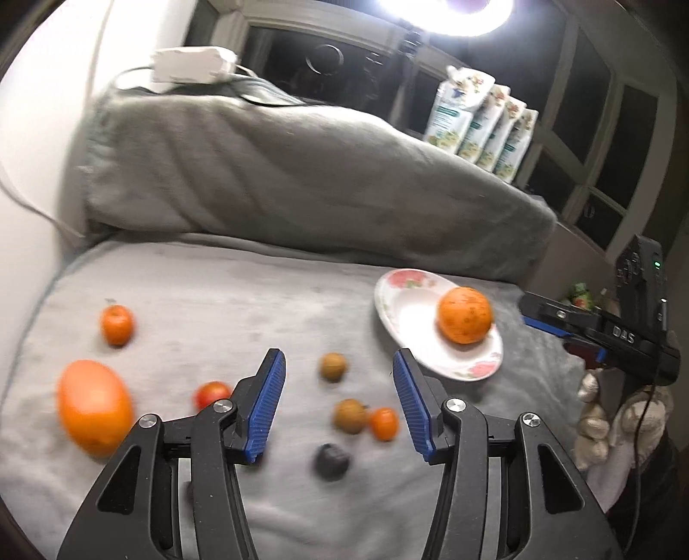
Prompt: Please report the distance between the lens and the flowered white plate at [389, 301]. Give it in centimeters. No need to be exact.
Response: 31 cm

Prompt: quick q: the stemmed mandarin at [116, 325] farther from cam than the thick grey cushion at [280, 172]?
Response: nope

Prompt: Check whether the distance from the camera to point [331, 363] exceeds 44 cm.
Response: nope

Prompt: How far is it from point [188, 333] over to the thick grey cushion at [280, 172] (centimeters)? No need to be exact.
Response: 20 cm

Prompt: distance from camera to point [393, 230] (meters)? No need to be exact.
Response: 0.36 m

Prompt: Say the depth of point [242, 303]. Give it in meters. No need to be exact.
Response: 0.27 m

